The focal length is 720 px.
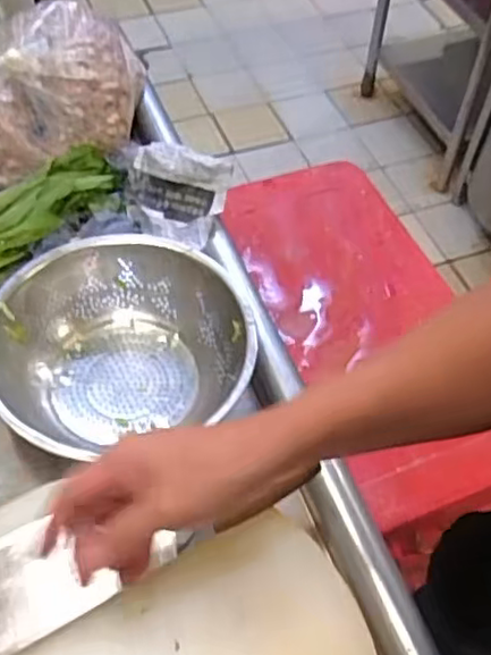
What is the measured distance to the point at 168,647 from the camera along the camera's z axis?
52.4cm

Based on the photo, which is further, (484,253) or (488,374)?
(484,253)

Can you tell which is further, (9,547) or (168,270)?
(168,270)

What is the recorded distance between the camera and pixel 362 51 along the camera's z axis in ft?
8.255

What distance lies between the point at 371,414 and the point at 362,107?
6.701 feet

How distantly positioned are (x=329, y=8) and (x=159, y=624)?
245.3 centimetres

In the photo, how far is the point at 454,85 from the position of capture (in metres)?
2.233

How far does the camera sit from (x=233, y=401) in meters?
0.642

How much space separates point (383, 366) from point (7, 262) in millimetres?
511

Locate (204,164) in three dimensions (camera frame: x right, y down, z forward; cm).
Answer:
(-4.7, -18.8, 83.5)

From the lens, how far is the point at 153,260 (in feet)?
2.519

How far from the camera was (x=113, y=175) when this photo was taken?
0.888 metres

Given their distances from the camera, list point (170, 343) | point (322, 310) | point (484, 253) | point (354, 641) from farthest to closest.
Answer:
point (484, 253) > point (322, 310) > point (170, 343) > point (354, 641)

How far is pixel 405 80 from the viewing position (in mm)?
2204

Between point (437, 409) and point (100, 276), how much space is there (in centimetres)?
42.2

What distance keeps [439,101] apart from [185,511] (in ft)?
6.882

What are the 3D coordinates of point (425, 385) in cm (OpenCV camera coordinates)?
(11.5, 3.7, 45.2)

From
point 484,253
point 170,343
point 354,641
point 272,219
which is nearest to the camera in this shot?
point 354,641

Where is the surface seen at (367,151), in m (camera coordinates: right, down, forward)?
(0.378, -0.539, 2.214)

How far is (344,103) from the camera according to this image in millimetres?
2341

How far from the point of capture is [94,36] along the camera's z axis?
34.97 inches

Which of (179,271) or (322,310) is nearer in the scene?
(179,271)

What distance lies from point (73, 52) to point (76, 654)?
2.226 ft
